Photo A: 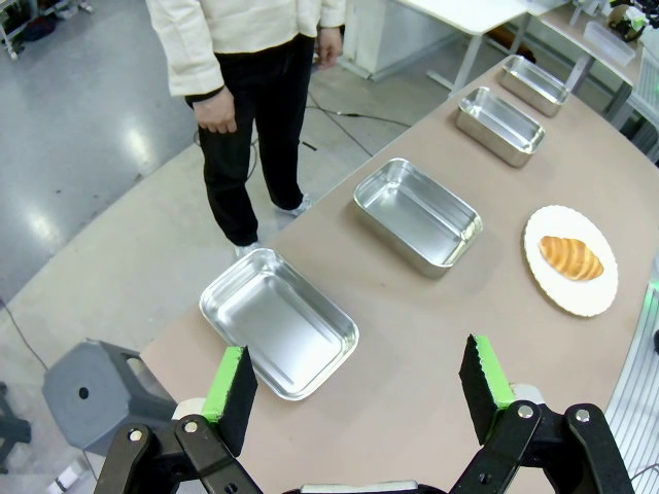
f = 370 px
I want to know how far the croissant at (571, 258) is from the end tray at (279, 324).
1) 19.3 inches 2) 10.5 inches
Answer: 1) 19.3 inches
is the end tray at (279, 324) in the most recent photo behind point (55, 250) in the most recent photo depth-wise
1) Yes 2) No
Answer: 2) No
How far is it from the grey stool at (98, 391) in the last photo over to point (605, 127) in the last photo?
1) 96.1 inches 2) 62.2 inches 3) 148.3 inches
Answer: 2) 62.2 inches
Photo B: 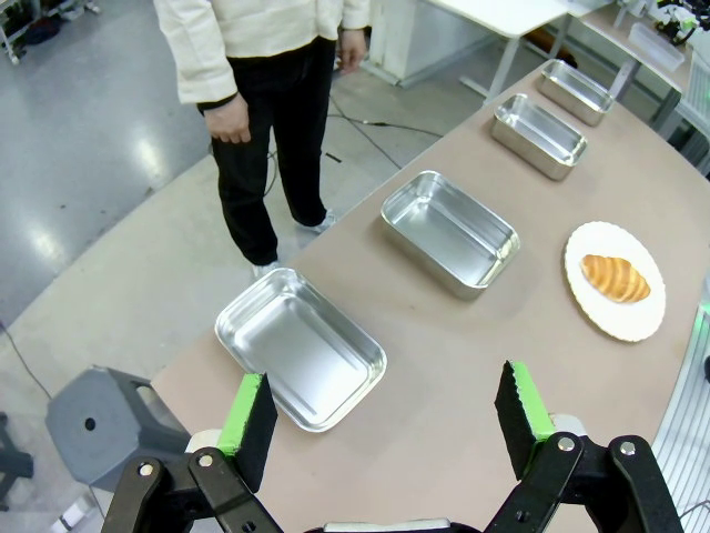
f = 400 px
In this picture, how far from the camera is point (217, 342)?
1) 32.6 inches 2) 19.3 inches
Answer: 2) 19.3 inches
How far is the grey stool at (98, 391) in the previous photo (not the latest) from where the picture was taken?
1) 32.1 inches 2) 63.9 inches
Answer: 1) 32.1 inches
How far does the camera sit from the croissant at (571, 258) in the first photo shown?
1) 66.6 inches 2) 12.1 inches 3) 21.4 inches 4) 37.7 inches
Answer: 3) 21.4 inches
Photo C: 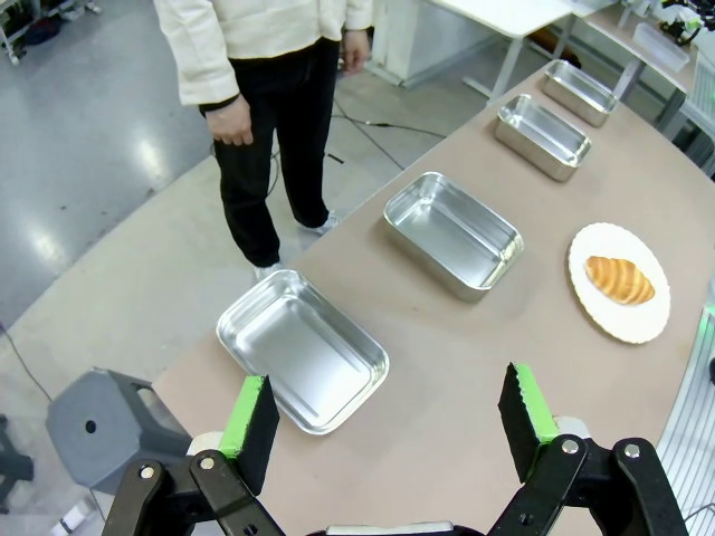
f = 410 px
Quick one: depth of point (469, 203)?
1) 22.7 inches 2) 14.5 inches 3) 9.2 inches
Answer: 1) 22.7 inches
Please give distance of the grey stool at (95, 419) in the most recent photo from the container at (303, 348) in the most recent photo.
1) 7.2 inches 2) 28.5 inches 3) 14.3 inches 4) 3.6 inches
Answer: 2) 28.5 inches
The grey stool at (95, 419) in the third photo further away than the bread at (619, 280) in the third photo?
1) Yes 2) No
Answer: 1) Yes
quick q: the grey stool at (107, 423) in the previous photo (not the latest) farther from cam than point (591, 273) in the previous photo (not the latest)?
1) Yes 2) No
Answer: 1) Yes
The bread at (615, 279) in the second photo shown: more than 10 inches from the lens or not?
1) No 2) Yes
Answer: 2) Yes
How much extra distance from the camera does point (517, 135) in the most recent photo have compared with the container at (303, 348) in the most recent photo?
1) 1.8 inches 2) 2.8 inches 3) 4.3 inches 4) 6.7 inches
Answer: 4) 6.7 inches
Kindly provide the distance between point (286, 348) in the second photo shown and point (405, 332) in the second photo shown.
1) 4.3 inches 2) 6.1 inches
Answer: 2) 6.1 inches
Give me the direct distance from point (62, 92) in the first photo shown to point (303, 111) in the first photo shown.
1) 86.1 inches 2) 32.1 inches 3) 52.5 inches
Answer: 1) 86.1 inches
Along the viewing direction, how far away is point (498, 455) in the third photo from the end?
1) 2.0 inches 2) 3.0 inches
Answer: 2) 3.0 inches
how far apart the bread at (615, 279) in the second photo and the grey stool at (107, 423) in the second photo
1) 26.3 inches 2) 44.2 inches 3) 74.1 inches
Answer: 2) 44.2 inches
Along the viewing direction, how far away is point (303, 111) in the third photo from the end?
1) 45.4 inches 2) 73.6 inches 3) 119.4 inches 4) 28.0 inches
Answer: 1) 45.4 inches
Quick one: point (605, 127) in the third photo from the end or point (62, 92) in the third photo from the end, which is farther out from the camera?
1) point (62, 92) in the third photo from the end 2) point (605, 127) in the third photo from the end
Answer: 1) point (62, 92) in the third photo from the end
